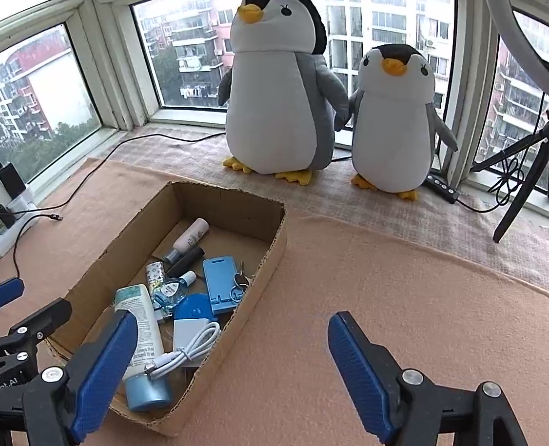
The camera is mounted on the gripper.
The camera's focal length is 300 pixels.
1. Verify: the surface at (85, 319) has smaller depth from the camera than the surface at (395, 276).
yes
2. How far back from the lens is the surface at (376, 148) in m?
0.392
3. Range to the surface at (30, 142) in m?
0.484
